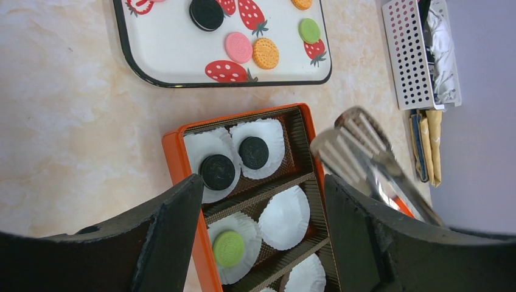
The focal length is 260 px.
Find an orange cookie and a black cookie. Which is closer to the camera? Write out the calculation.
Orange cookie: at (266, 53), depth ≈ 40.3 cm
Black cookie: at (217, 167), depth ≈ 33.3 cm
Compare the depths: 33.3 < 40.3
Closer to the camera: black cookie
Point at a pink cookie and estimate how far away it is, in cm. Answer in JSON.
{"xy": [239, 47], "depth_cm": 38.1}
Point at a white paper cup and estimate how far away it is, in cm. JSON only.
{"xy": [285, 215], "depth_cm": 40.3}
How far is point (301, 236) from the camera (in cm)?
40.7
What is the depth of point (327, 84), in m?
0.50
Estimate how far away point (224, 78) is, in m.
0.36
